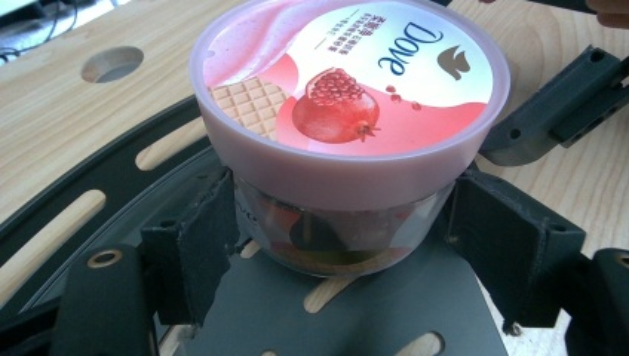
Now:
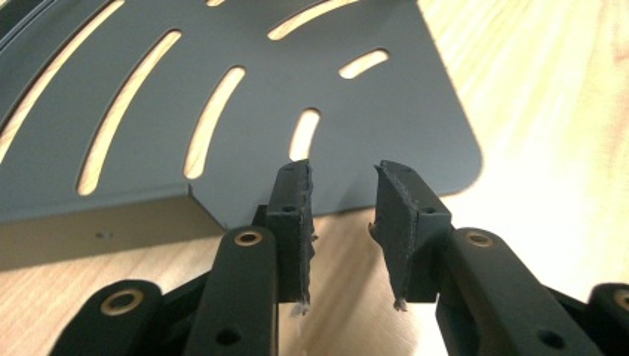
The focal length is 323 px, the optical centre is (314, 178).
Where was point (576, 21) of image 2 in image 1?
out of view
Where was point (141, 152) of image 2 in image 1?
out of view
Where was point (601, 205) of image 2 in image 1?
out of view
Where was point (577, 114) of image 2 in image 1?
out of view
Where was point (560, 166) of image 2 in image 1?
out of view
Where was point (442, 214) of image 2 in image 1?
on the gripper
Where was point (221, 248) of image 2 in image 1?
on the gripper
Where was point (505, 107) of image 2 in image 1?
out of view
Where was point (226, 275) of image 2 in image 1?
on the gripper
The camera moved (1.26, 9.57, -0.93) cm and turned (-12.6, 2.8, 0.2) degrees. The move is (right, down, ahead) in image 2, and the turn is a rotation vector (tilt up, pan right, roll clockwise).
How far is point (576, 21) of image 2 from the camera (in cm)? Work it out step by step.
Match in image 1: out of view, so can't triangulate
Estimated depth: about 15.7 cm
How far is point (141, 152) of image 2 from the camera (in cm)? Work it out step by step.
Match in image 1: out of view, so can't triangulate
Estimated depth: about 13.0 cm
